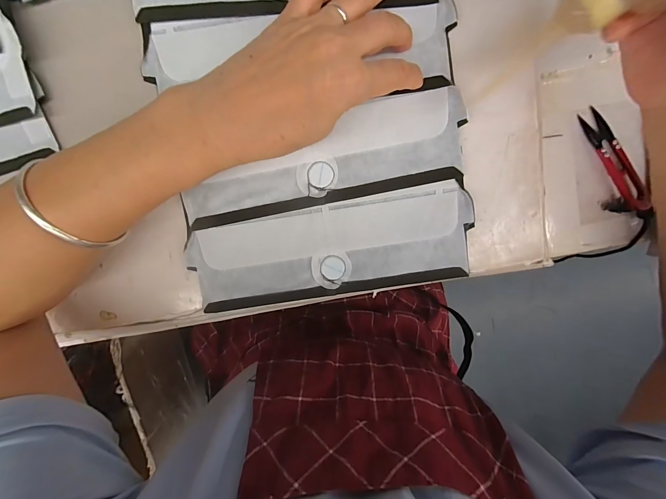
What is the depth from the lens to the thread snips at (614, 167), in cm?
27.1
